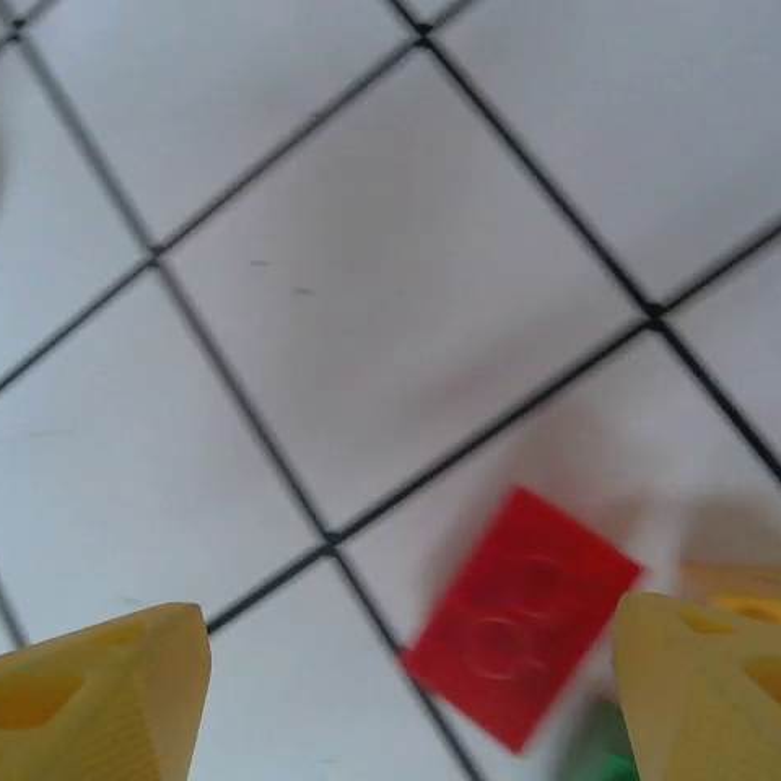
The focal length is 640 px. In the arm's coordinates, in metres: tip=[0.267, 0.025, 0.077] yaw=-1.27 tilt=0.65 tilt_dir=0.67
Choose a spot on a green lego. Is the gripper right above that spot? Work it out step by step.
Green lego: pixel (597, 757)
Spot straight below the gripper: (465, 585)
Error right in the picture ≈ 0.026 m
Error up in the picture ≈ -0.035 m
Picture right, in the arm's axes = (cos(yaw), sin(yaw)) = (cos(-1.27), sin(-1.27)) = (0.296, -0.955)
Picture up, in the arm's axes = (-sin(yaw), cos(yaw)) = (0.955, 0.296)
Move = error right · picture right + error up · picture up = 0.026 · (0.296, -0.955) + (-0.035) · (0.955, 0.296) = (-0.026, -0.035) m
Target = tip + move = (0.267, 0.025) + (-0.026, -0.035) = (0.241, -0.010) m
Length of the move = √((-0.026)² + (-0.035)²) = 0.044 m
Lined up (within 0.02 m)? 0.044 ≥ 0.02, so no
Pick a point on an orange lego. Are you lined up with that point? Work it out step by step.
Orange lego: pixel (768, 583)
Spot straight below the gripper: (465, 585)
Error right in the picture ≈ 0.060 m
Error up in the picture ≈ 0.001 m
Picture right, in the arm's axes = (cos(yaw), sin(yaw)) = (cos(-1.27), sin(-1.27)) = (0.296, -0.955)
Picture up, in the arm's axes = (-sin(yaw), cos(yaw)) = (0.955, 0.296)
Move = error right · picture right + error up · picture up = 0.060 · (0.296, -0.955) + 0.001 · (0.955, 0.296) = (0.019, -0.057) m
Target = tip + move = (0.267, 0.025) + (0.019, -0.057) = (0.286, -0.032) m
Length of the move = √(0.019² + (-0.057)²) = 0.060 m
Lined up (within 0.02 m)? 0.060 ≥ 0.02, so no
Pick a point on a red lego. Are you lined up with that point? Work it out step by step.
Red lego: pixel (524, 615)
Spot straight below the gripper: (465, 585)
Error right in the picture ≈ 0.012 m
Error up in the picture ≈ -0.006 m
Picture right, in the arm's axes = (cos(yaw), sin(yaw)) = (cos(-1.27), sin(-1.27)) = (0.296, -0.955)
Picture up, in the arm's axes = (-sin(yaw), cos(yaw)) = (0.955, 0.296)
Move = error right · picture right + error up · picture up = 0.012 · (0.296, -0.955) + (-0.006) · (0.955, 0.296) = (-0.002, -0.013) m
Target = tip + move = (0.267, 0.025) + (-0.002, -0.013) = (0.265, 0.012) m
Length of the move = √((-0.002)² + (-0.013)²) = 0.013 m
Lined up (within 0.02 m)? 0.013 < 0.02, so yes
